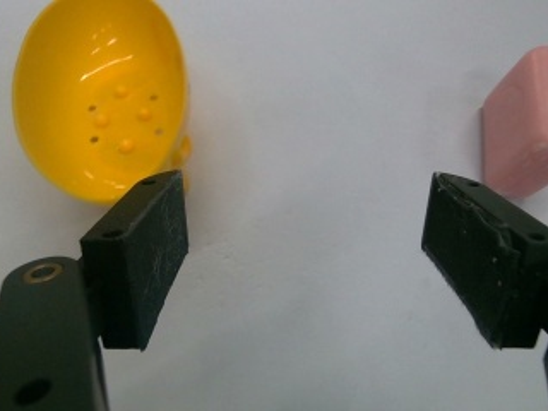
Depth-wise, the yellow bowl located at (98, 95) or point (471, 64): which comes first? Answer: the yellow bowl located at (98, 95)
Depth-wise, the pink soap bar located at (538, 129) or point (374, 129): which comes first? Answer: the pink soap bar located at (538, 129)
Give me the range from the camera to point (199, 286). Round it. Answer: 0.19 m
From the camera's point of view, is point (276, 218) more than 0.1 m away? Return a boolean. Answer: true
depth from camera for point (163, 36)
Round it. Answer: 0.20 m
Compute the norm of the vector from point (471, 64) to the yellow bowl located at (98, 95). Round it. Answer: 0.25 m
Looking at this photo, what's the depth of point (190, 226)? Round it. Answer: 0.20 m
